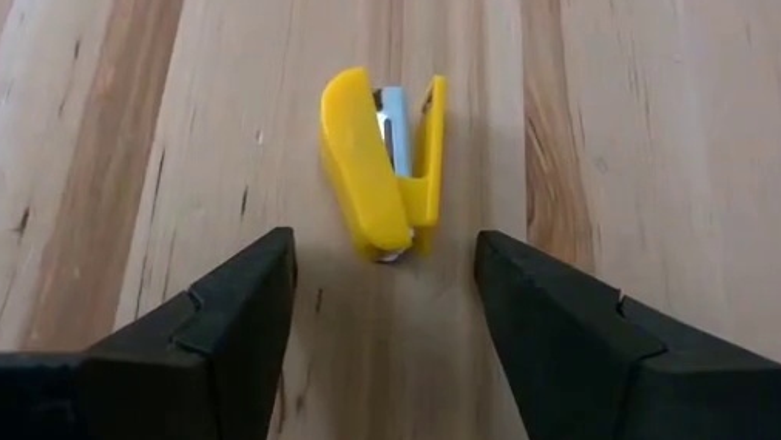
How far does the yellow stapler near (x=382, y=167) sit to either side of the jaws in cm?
About 0.2 centimeters left.

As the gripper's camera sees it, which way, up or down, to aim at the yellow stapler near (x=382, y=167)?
Move up in the image.

